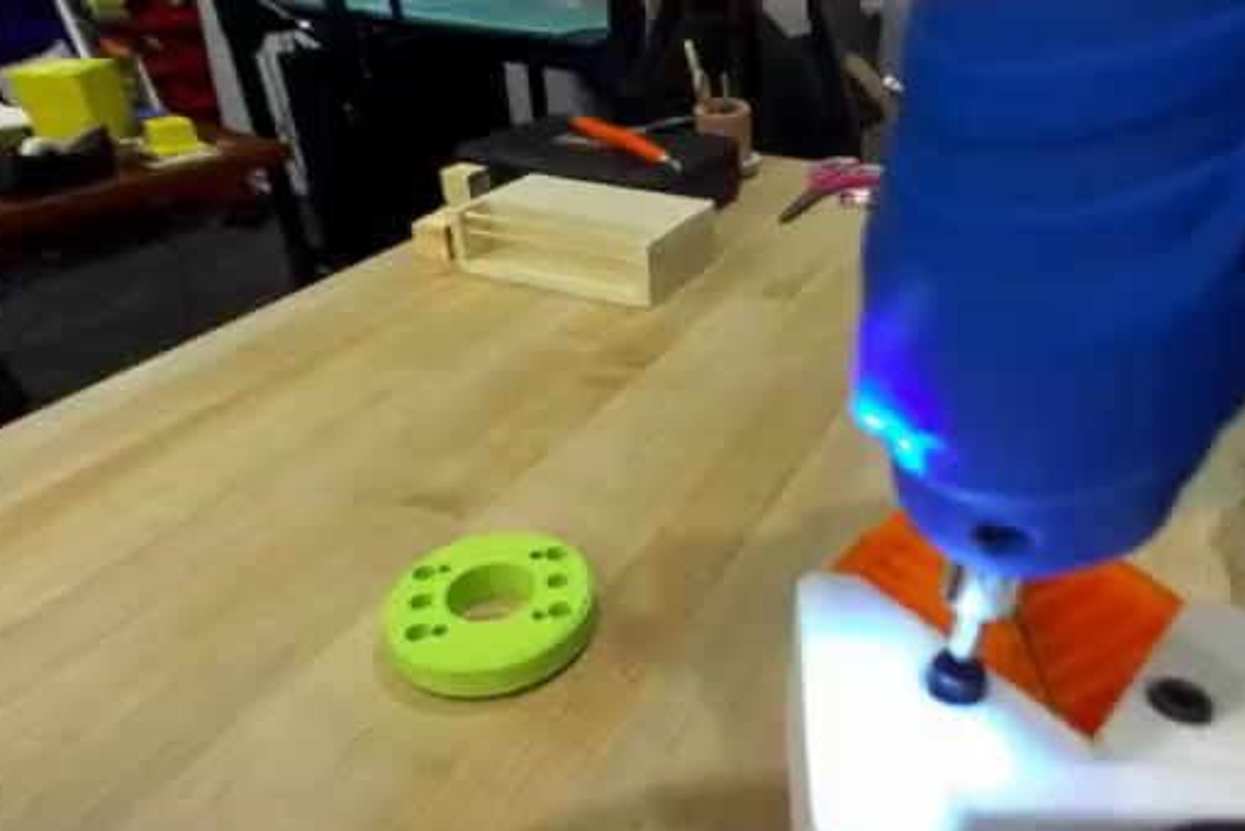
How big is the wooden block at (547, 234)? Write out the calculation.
Physical span ≈ 21.1 cm
Edges: (458, 221), (711, 258)
Span in pixels = √((711 − 458)² + (258 − 221)²) = 256 px
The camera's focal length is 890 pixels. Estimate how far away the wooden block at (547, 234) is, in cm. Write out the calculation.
Depth = focal length × physical span / span in pixels = 890 × 21.1 / 256 = 73.4 cm
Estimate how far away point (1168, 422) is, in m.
0.111
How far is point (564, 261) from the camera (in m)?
0.710
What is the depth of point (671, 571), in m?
0.427
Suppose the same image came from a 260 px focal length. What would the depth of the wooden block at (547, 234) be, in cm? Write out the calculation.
Depth = focal length × physical span / span in pixels = 260 × 21.1 / 256 = 21.4 cm
